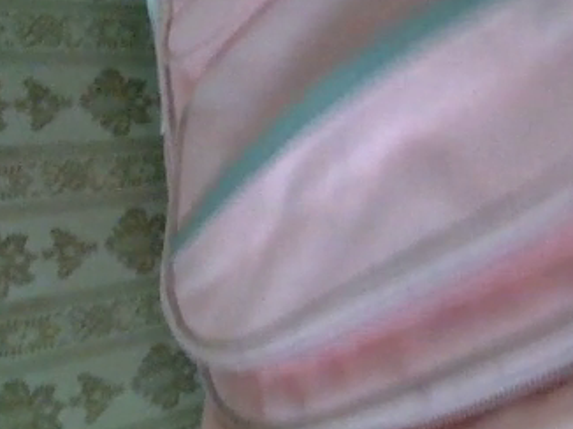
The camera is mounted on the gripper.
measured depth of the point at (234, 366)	24.3 cm
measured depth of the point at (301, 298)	22.1 cm
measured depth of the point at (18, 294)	66.4 cm
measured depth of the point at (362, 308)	20.4 cm
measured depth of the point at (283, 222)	23.0 cm
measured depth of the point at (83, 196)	70.5 cm
